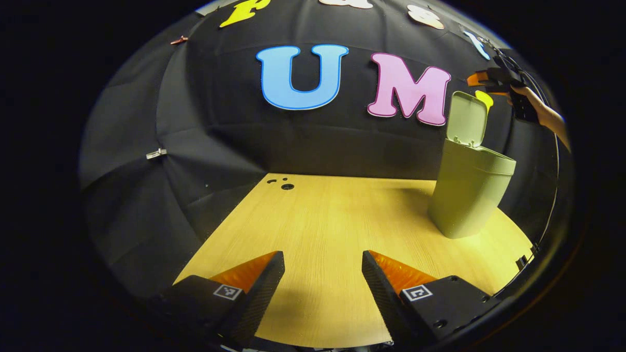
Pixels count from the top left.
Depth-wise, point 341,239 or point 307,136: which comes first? Point 341,239.
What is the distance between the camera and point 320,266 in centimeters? 31.0 centimeters.
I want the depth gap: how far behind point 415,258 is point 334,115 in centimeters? 27.5 centimeters.
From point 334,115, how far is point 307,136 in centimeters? 14.1 centimeters.
